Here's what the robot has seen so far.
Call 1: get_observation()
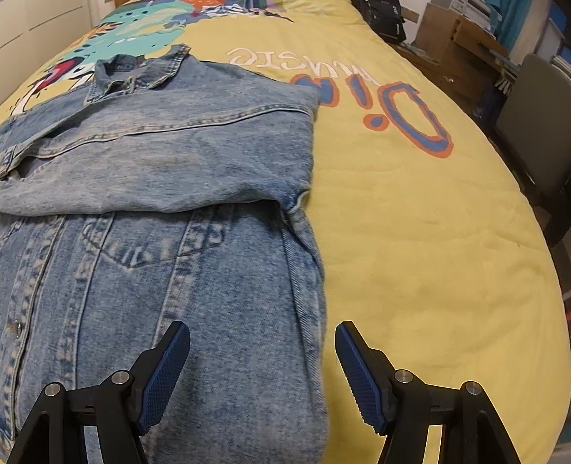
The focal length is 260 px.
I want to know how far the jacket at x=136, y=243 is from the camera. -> 0.155 m.
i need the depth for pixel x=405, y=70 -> 0.510 m.
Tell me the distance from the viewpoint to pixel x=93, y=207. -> 0.165 m.
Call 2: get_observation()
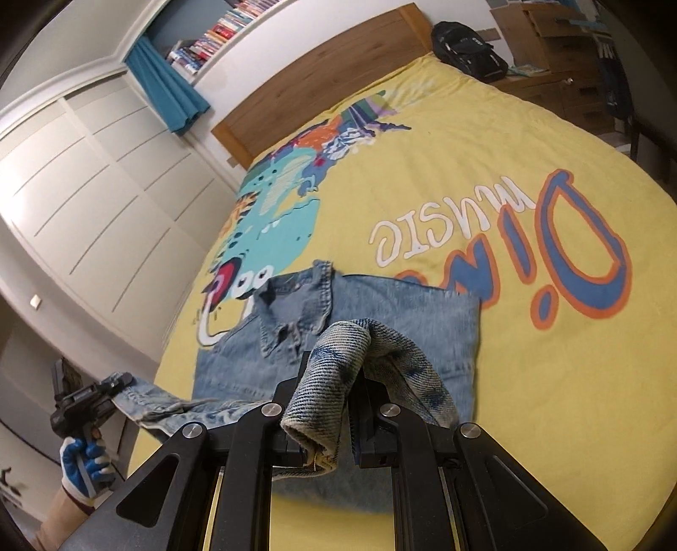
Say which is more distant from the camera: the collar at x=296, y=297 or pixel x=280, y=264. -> Pixel x=280, y=264.
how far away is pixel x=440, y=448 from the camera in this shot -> 0.061 m.
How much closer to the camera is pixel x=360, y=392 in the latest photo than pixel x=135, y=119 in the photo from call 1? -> 0.141 m.
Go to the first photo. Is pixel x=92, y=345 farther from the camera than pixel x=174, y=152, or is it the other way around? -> Pixel x=174, y=152.
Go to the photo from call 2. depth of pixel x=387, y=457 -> 0.064 m.
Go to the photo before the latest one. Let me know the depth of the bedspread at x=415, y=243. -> 0.193 m.
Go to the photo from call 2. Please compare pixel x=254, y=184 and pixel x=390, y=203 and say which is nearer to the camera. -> Pixel x=390, y=203.
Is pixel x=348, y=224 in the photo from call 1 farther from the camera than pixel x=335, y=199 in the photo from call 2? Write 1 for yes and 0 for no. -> 0
